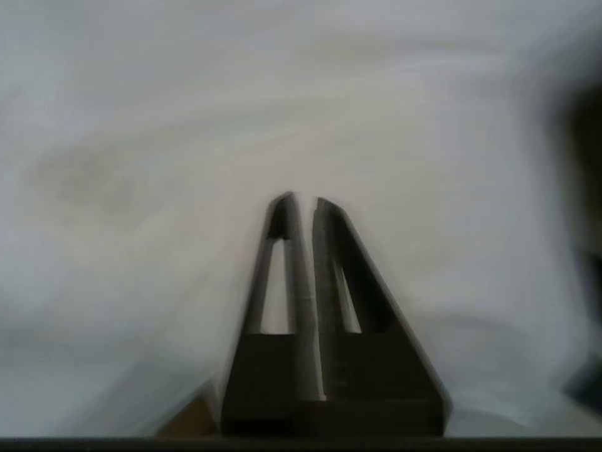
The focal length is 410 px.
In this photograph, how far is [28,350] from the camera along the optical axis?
0.38 meters

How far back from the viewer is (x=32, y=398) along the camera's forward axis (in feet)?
1.25

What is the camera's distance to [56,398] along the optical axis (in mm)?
381

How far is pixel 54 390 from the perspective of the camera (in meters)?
0.38

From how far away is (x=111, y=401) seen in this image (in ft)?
1.28

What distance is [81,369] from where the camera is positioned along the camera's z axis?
37.5cm
